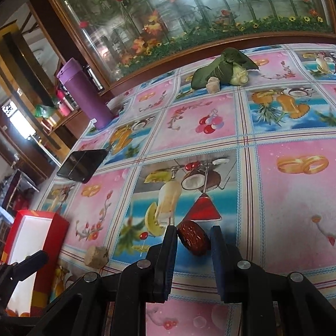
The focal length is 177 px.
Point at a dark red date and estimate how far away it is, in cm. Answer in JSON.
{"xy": [194, 237], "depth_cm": 11.8}
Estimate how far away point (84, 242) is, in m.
0.189
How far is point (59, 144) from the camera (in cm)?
170.4
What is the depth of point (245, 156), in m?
0.173
